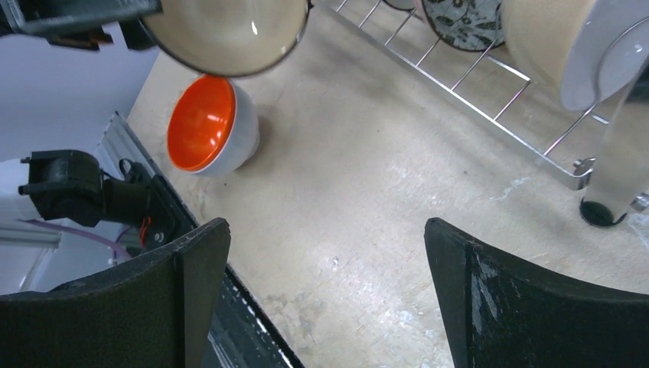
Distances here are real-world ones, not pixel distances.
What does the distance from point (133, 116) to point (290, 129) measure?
43.4 centimetres

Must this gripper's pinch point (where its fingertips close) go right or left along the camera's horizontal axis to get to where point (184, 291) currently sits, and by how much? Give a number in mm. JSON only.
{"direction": "left", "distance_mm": 44}

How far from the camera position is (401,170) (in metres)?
0.294

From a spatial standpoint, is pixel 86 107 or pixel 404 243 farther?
pixel 86 107

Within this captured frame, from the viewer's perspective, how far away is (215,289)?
0.429ft

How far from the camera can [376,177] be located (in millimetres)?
308

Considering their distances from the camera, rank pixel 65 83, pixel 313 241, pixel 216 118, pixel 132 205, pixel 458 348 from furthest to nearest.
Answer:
pixel 65 83 → pixel 132 205 → pixel 216 118 → pixel 313 241 → pixel 458 348

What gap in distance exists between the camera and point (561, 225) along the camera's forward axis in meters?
0.219

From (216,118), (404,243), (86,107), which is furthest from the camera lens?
(86,107)

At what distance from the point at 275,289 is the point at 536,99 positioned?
28.9 cm

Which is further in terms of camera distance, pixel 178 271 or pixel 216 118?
pixel 216 118

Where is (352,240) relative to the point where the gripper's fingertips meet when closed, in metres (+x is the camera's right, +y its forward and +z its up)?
(0.022, 0.157, -0.031)

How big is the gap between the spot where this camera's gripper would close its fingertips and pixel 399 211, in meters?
0.150

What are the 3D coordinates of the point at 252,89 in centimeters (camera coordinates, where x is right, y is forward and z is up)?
(-10.5, 44.4, 13.4)

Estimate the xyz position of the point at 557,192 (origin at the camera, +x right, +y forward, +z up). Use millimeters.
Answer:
(154, 224, -2)

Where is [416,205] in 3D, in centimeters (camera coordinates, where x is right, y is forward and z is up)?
(7.2, 27.9, -1.4)

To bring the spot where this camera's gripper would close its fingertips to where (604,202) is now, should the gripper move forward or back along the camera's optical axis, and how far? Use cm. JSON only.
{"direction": "forward", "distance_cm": 2.4}

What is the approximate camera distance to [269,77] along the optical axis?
1.409 ft

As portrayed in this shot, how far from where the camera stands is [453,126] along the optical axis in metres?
0.276

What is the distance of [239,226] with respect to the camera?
40.0cm

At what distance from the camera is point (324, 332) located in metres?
0.303

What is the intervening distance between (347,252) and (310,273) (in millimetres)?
47

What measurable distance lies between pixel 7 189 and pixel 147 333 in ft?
1.438

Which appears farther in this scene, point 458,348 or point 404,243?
point 404,243

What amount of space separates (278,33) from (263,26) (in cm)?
1.5

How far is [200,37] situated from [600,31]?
252 mm

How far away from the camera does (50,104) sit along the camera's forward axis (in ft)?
2.019
